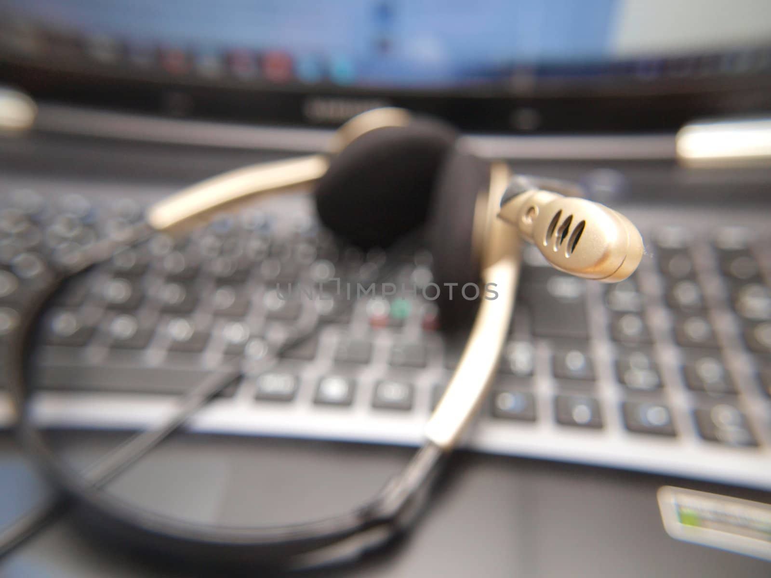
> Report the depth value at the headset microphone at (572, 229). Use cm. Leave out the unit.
9.8
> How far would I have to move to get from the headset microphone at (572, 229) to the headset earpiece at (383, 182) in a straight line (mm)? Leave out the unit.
95
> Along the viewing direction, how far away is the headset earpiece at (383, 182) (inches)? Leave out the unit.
7.1
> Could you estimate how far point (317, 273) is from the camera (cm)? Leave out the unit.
18.5
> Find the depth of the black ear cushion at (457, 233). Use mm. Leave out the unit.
146
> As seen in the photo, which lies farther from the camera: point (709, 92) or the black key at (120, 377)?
point (709, 92)
